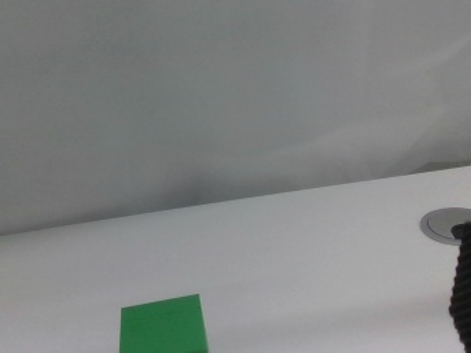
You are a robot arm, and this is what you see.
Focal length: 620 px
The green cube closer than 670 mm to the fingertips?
Yep

